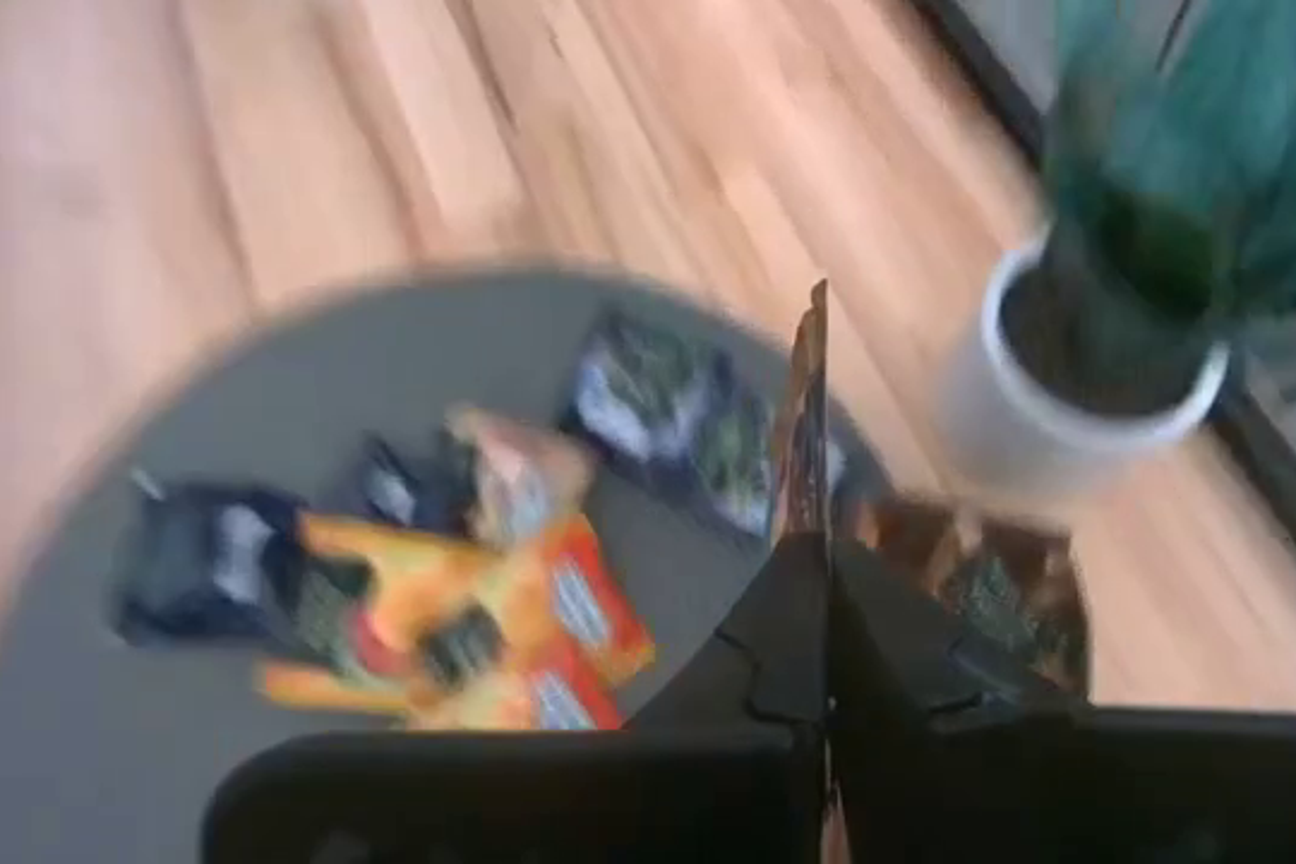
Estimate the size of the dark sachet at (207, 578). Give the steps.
Physical size: about 6.6 cm
Endpoints: (207, 483), (207, 639)
Size in the image = 639 - 483 = 156 px
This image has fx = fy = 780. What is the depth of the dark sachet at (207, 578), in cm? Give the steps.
Distance = focal length * physical size / size in the image = 780 * 6.6 / 156 = 33.0 cm
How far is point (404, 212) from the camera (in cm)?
38.5
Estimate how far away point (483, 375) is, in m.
0.353
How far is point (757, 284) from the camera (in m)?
0.381
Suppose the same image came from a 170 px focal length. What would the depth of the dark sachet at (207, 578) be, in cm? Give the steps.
Distance = focal length * physical size / size in the image = 170 * 6.6 / 156 = 7.2 cm
